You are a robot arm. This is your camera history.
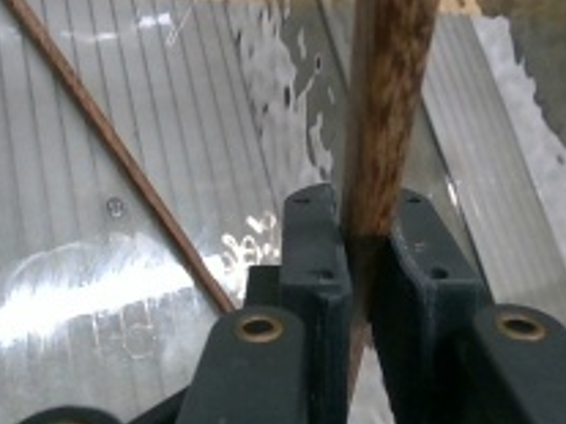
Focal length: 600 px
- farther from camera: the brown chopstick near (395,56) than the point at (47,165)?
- No.
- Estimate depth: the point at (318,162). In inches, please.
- 9.8in.
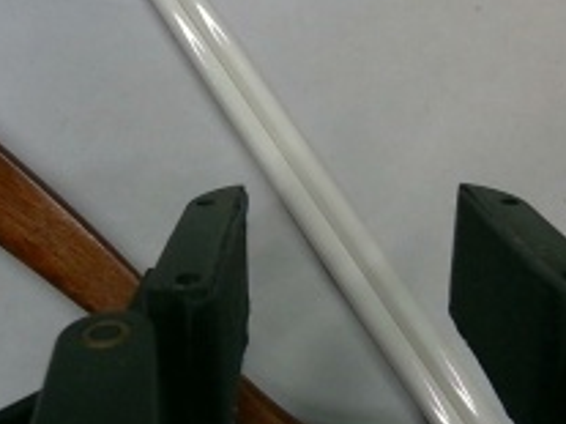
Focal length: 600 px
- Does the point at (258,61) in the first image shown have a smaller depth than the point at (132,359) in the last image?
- No.
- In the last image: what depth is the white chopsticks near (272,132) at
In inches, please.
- 5.3in.
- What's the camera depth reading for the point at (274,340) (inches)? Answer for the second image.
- 5.3in.
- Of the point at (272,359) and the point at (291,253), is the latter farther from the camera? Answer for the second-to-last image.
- Yes.
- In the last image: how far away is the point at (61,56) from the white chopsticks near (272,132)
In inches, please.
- 1.9in.
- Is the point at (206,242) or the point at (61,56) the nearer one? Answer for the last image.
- The point at (206,242).
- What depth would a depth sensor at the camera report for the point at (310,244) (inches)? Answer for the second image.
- 5.3in.
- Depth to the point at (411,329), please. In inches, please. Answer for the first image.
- 3.1in.
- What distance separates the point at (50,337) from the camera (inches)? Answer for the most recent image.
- 4.9in.
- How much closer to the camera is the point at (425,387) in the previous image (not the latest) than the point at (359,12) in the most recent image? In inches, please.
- 2.4in.
